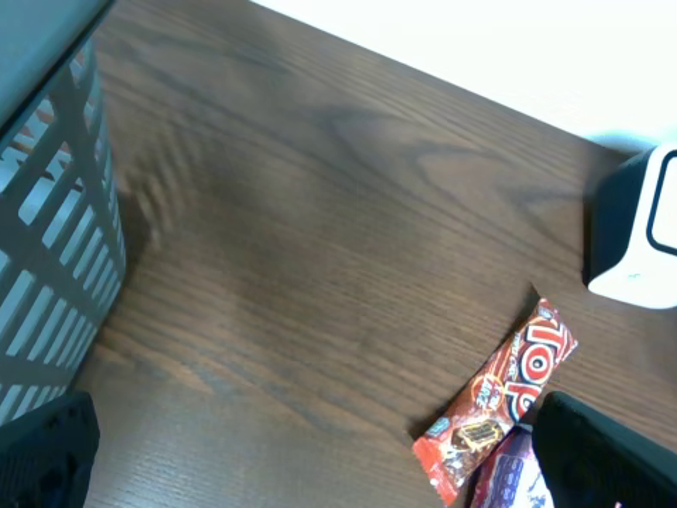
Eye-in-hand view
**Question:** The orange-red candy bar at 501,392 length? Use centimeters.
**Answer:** ~16.4 centimeters.

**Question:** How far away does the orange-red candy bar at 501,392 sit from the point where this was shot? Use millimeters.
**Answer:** ~347 millimeters.

